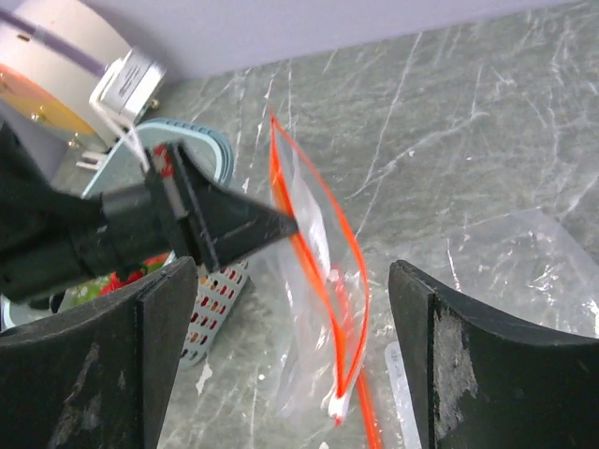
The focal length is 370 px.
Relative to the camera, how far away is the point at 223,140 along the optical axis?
16.07 inches

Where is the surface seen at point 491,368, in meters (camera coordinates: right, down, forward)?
(0.035, 0.028, 0.069)

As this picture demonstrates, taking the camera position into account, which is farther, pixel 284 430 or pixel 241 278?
pixel 241 278

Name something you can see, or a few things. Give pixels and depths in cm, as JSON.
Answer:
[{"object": "bag", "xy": [314, 238], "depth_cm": 31.7}]

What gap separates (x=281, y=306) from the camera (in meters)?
0.481

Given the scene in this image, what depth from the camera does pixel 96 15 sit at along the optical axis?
0.617m

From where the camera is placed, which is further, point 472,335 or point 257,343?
point 257,343

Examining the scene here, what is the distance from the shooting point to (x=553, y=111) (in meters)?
0.476

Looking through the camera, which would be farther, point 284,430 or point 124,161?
point 124,161

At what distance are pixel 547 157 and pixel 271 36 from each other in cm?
49.8

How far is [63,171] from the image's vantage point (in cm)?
79.7

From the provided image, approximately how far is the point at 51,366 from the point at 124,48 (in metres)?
0.734

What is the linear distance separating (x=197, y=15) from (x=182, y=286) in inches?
26.14

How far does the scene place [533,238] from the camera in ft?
1.362

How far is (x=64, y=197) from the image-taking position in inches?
8.85

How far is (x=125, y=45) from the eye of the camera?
0.653 meters

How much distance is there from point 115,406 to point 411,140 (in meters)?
0.511

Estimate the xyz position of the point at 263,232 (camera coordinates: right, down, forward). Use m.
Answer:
(-0.035, 0.008, 0.297)
